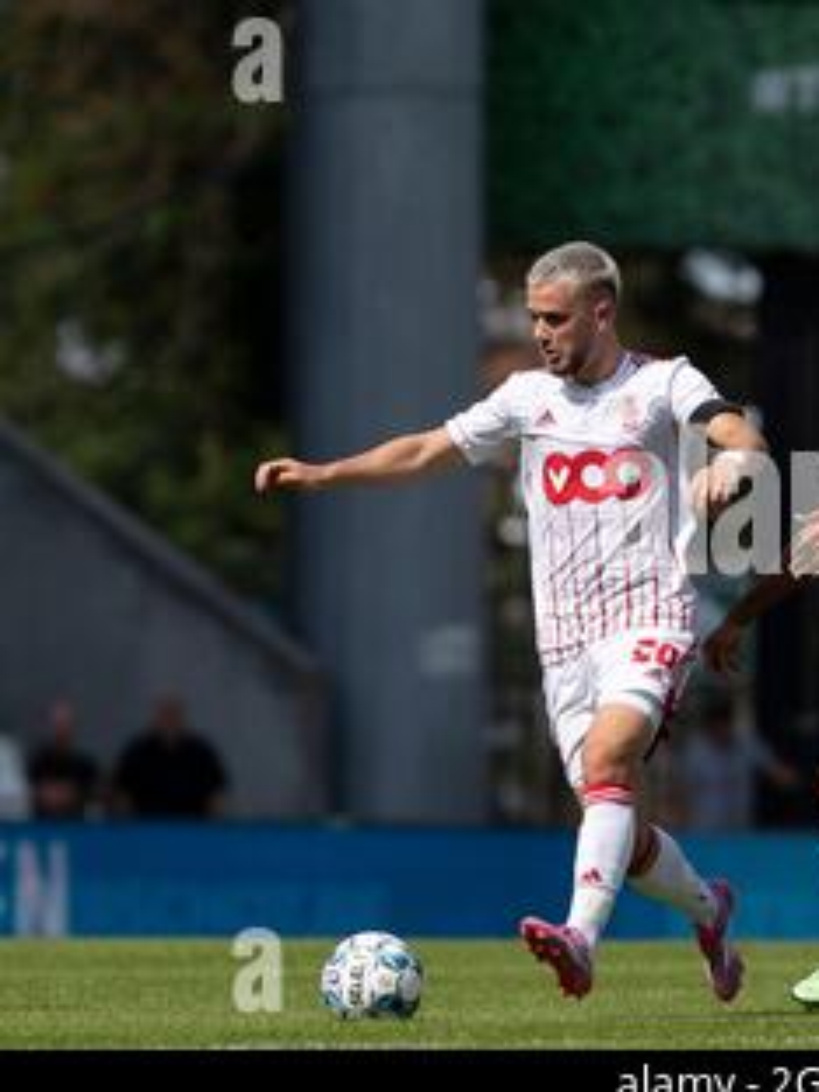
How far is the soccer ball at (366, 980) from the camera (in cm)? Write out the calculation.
Edges: (320, 974), (424, 974)
Actual span ≈ 29.8 cm
Span in pixels = 424 − 320 = 104 px
Focal length ≈ 4840 px
Depth = focal length × actual span ÷ span in pixels = 4840 × 29.8 ÷ 104 = 1386.8 cm
